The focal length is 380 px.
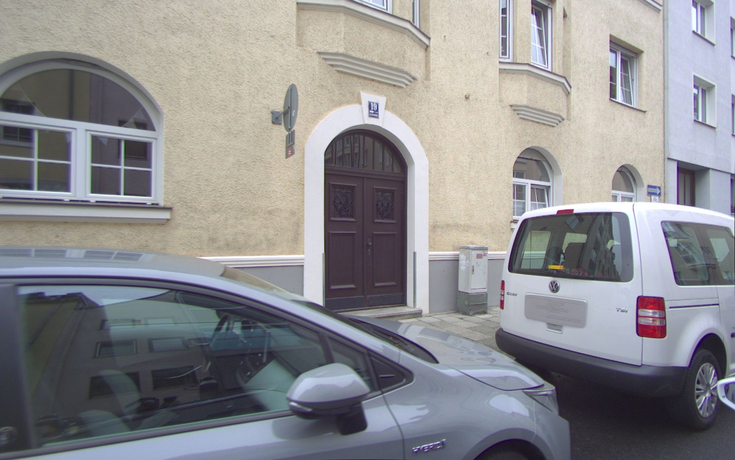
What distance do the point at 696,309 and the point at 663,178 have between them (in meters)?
10.5

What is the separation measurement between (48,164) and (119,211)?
19.9ft

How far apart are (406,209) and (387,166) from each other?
1.38 metres

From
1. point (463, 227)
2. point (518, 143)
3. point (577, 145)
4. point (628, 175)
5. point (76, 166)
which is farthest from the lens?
point (628, 175)

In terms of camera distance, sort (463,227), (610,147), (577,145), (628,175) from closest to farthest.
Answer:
(463,227), (577,145), (610,147), (628,175)

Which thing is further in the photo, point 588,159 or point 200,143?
point 588,159

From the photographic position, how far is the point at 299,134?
559cm

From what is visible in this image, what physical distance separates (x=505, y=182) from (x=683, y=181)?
9605mm

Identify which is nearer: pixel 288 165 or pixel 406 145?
pixel 288 165

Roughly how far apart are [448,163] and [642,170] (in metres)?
7.40

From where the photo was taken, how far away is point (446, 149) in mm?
7005

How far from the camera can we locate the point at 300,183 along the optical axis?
18.3ft

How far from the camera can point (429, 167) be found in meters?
6.80

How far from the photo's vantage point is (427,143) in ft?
22.3

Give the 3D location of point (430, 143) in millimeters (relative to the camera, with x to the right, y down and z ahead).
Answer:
(1084, -1563, 6844)

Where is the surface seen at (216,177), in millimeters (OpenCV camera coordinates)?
(-2034, -704, 4993)

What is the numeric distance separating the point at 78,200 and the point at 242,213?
71.7 inches

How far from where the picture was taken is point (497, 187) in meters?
7.75

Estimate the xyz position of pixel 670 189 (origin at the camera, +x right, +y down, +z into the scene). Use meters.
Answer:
(9.16, -1.27, 11.52)

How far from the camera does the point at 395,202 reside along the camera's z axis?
675cm

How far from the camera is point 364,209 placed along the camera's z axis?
6.37 metres

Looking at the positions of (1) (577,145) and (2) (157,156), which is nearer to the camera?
(2) (157,156)

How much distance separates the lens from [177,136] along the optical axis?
15.6 ft
